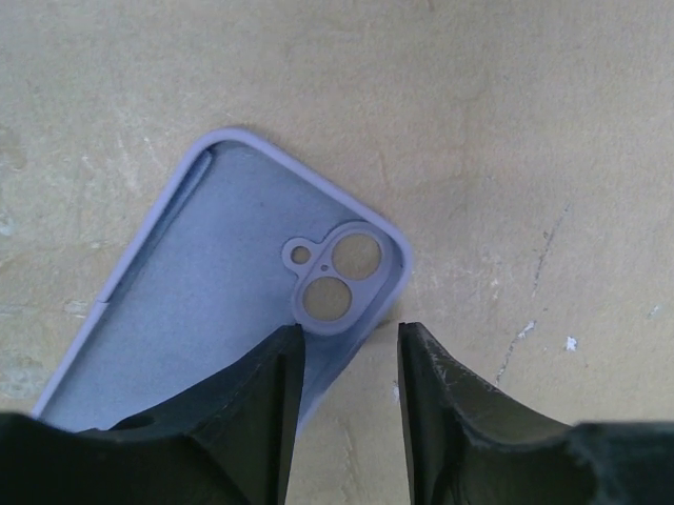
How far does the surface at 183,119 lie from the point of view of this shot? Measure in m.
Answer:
0.13 m
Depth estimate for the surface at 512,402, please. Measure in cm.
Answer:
8 cm
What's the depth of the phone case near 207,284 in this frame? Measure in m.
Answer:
0.14 m
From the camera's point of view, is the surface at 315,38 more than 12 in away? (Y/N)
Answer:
N
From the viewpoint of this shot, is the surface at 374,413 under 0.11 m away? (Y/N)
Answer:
N
